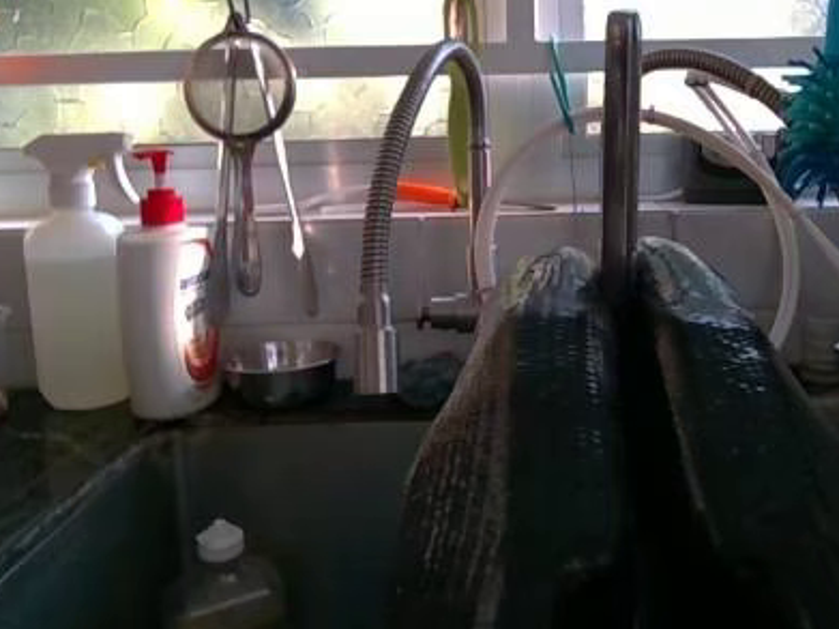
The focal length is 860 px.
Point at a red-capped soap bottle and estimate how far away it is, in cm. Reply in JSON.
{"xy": [164, 254], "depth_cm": 57.9}
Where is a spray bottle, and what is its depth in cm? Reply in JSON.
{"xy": [69, 247], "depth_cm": 58.9}
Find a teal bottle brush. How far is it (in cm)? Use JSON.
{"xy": [831, 140], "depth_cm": 46.3}
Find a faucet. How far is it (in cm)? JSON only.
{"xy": [445, 312], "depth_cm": 60.2}
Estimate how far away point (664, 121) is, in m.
0.59
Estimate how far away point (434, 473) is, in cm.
6.3
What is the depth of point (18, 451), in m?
0.54
